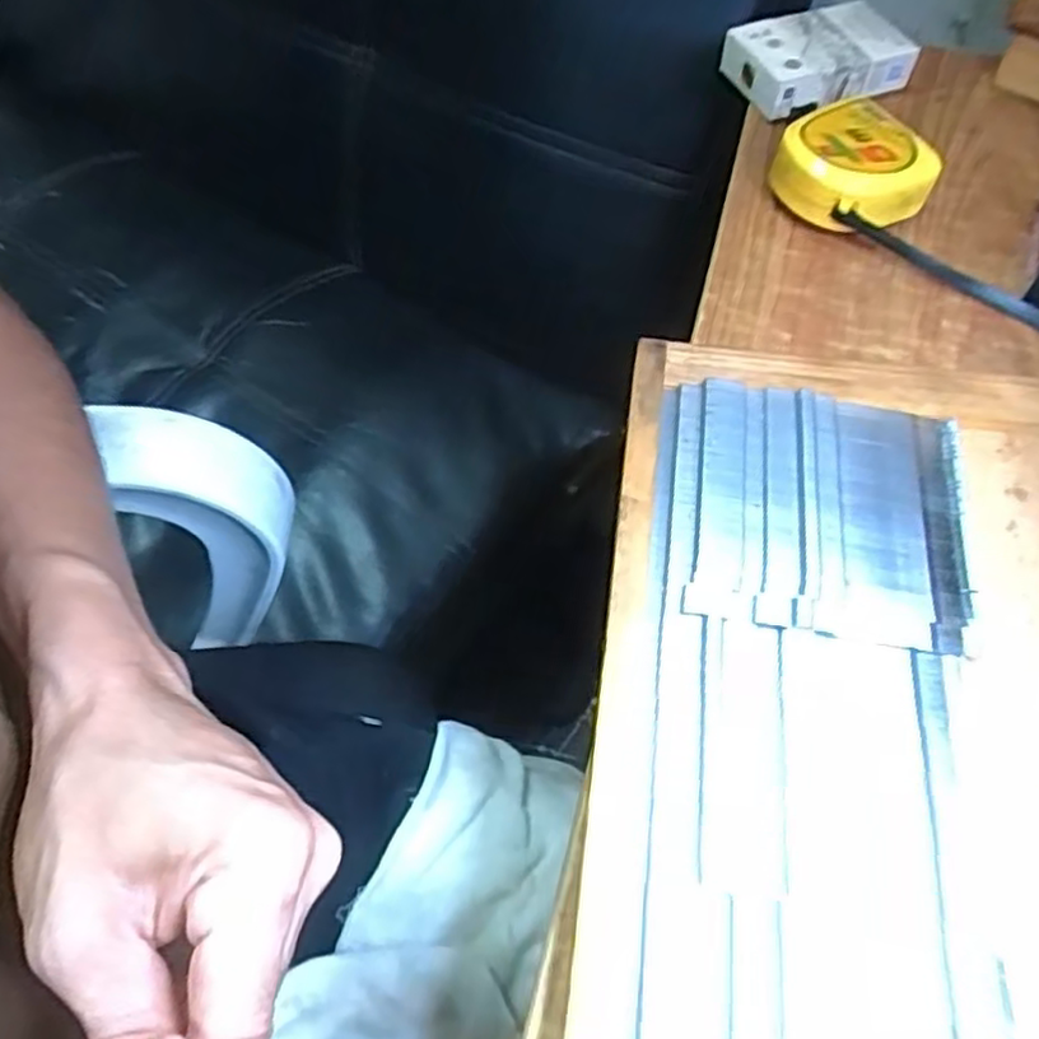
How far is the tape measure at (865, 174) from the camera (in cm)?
39.5
